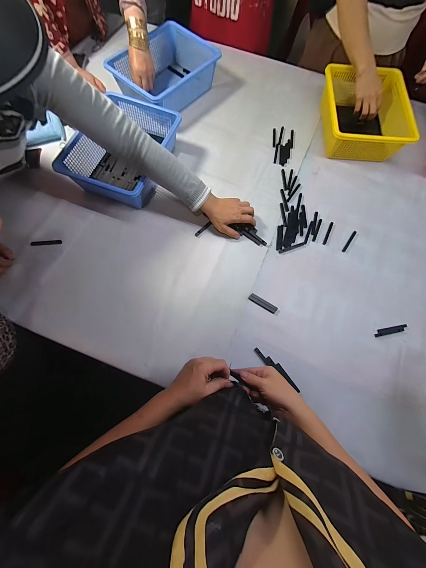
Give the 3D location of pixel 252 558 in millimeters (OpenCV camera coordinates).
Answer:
(30, 210, 172)

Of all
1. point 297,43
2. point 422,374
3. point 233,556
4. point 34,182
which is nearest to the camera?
point 233,556

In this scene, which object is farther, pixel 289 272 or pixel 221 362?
pixel 289 272

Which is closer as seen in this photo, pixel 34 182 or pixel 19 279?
pixel 19 279

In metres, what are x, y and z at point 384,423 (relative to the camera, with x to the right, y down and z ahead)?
(0.396, 0.324, 0.520)

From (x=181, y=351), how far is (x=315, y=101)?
3.196 feet

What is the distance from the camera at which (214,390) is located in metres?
0.40

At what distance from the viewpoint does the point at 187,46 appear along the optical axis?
805 millimetres

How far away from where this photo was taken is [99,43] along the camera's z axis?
2.946 ft

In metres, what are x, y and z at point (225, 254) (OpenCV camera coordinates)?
(0.034, -0.082, 0.619)

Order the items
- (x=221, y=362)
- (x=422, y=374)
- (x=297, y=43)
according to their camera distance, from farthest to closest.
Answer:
(x=297, y=43) > (x=422, y=374) > (x=221, y=362)

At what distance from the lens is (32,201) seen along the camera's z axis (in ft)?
2.21

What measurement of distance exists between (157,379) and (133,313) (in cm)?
16.9

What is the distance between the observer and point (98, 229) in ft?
2.07

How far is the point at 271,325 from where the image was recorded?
563 millimetres

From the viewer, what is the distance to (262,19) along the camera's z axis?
83.6 cm

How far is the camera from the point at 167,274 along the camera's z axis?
1.956 ft

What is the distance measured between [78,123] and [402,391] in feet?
3.06

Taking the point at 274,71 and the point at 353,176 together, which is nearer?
the point at 353,176

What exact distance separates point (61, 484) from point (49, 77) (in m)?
0.58

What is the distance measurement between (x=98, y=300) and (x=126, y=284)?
0.257 ft

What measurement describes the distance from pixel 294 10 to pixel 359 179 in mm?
669

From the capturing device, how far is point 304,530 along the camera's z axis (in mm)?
180
